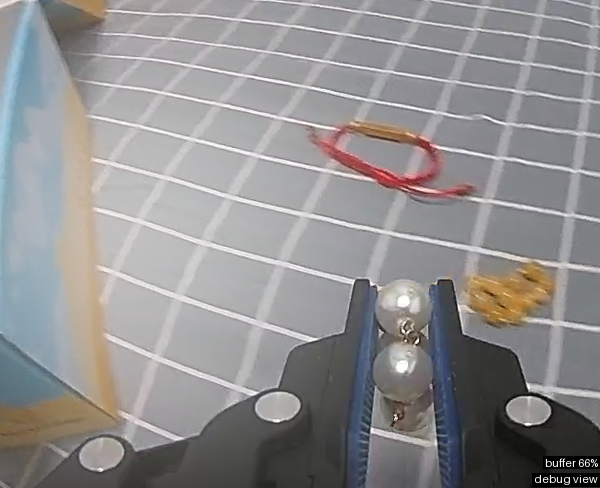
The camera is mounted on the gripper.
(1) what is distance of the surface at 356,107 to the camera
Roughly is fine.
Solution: 38cm
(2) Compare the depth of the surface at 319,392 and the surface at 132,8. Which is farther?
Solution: The surface at 132,8
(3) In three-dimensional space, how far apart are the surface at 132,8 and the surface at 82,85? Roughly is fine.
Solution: 13cm
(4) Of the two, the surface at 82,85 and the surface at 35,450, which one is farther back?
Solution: The surface at 82,85
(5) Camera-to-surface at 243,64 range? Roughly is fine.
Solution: 43cm
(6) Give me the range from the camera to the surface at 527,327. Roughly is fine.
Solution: 27cm
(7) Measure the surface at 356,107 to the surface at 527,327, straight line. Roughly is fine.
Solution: 19cm
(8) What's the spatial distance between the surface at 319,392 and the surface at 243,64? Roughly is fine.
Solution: 38cm
